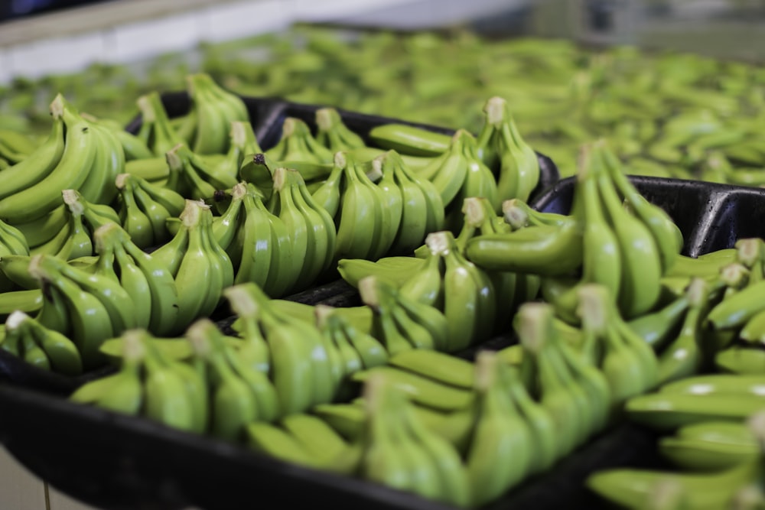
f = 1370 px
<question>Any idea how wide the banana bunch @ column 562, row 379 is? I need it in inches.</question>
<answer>4.3</answer>
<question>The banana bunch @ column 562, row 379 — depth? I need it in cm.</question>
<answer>148.6</answer>
